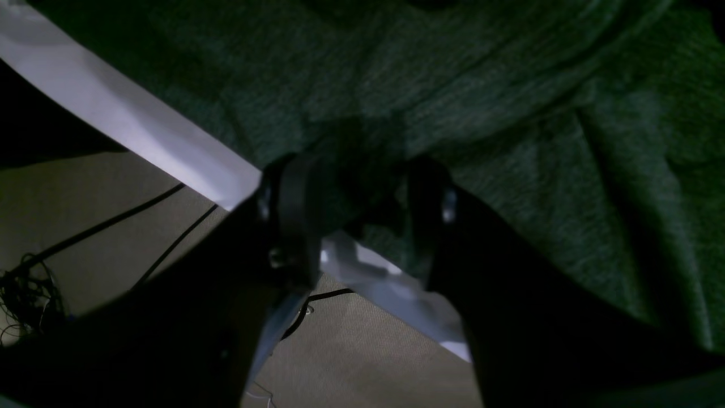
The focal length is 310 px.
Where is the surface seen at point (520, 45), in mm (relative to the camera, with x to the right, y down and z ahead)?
(47, -48, 93)

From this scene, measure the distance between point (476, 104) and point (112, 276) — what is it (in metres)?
1.520

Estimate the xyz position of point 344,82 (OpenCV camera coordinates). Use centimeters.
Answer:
(-0.7, -4.2, 10.6)

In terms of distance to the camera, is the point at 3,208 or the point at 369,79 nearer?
the point at 369,79

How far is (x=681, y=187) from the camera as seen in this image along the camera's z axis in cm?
10.0

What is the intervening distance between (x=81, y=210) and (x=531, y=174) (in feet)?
4.819

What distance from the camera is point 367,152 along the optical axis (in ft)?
0.349

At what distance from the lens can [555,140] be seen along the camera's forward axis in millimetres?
101

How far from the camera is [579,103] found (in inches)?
3.78

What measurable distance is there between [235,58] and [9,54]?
0.117 meters

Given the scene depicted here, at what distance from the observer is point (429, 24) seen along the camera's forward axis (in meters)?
0.096

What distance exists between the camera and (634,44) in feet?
0.296

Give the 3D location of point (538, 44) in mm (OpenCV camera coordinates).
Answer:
(52, -48, 92)

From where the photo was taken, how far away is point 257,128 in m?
0.118

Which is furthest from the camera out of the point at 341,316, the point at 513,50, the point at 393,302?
the point at 341,316

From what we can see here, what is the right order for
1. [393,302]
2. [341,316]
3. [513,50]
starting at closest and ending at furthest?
[513,50] < [393,302] < [341,316]

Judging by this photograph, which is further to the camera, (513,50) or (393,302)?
(393,302)

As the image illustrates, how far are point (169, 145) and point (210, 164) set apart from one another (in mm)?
21

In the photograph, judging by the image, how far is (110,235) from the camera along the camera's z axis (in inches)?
44.05

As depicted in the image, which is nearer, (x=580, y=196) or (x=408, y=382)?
(x=580, y=196)

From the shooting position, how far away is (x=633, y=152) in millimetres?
98

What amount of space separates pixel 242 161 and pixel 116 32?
6.7 cm

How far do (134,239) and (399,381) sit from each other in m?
1.061
